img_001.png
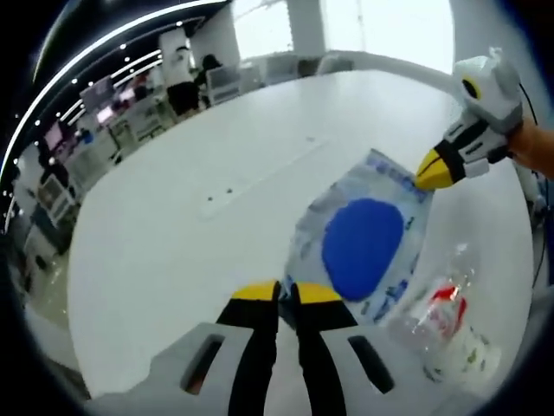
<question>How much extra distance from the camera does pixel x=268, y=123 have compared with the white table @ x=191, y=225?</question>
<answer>0.207 meters</answer>
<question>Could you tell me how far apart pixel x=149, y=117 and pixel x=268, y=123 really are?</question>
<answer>2.567 meters</answer>
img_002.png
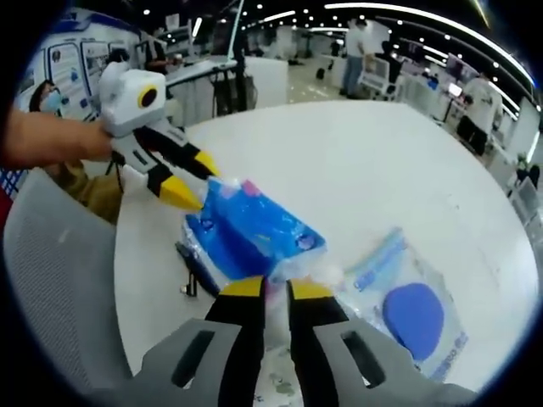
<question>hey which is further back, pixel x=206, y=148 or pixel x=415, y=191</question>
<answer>pixel x=206, y=148</answer>
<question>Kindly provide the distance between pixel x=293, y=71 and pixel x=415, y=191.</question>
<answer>5.436 meters</answer>
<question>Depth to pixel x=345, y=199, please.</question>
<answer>0.244 meters</answer>
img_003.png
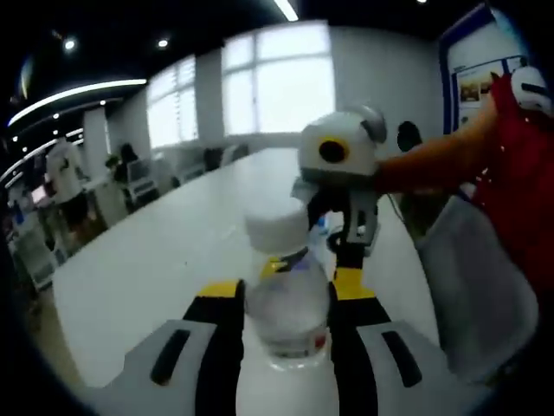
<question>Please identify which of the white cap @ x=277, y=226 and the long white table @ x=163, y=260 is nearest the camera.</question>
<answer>the white cap</answer>
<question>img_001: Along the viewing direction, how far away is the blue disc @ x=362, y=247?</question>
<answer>0.155 meters</answer>
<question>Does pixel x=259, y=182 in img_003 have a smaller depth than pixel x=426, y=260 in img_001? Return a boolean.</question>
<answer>false</answer>
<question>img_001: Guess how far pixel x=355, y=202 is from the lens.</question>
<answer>0.178 meters</answer>
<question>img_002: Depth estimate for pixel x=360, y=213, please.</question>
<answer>0.227 meters</answer>
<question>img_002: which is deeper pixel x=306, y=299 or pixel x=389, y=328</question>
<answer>pixel x=389, y=328</answer>
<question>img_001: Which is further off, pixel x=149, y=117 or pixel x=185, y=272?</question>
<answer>pixel x=149, y=117</answer>
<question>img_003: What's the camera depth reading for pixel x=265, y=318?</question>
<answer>0.084 meters</answer>
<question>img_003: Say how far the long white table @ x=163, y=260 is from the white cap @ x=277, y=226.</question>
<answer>0.510 meters</answer>
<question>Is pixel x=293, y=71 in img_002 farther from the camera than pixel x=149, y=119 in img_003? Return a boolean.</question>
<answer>true</answer>
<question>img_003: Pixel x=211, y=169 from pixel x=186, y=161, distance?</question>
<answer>0.402 meters</answer>
